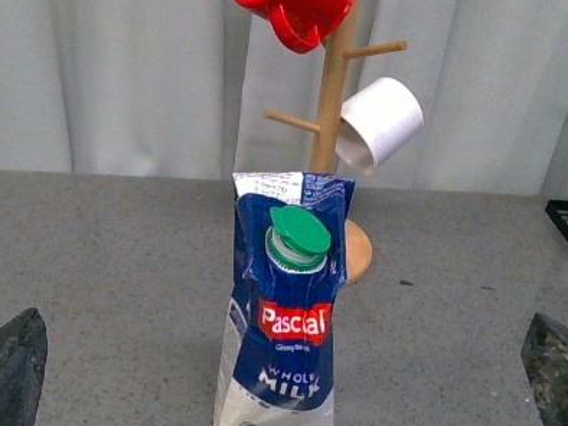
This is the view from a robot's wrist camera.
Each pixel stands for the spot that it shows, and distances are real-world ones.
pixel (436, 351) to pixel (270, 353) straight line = 261 mm
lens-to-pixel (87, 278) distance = 524 mm
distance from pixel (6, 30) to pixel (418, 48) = 440 mm
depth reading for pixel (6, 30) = 592 mm
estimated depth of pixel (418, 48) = 631 mm
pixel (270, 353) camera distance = 282 mm
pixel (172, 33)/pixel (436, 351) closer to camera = pixel (436, 351)
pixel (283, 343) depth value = 279 mm
